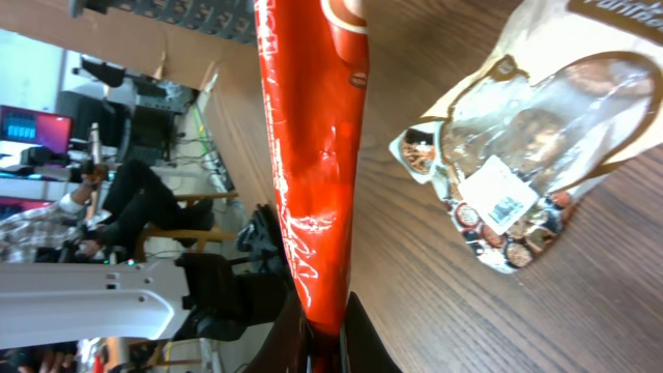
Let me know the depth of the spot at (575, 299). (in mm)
228 mm.

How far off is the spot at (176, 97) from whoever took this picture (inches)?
Its depth is about 142.0 in.

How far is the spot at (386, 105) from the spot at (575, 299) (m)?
Around 0.246 m, point to point.

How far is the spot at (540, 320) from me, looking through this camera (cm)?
The depth is 24.3 cm.

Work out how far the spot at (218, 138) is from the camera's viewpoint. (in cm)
Roughly 74.0 cm from the viewpoint.

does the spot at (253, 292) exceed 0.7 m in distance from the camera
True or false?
false

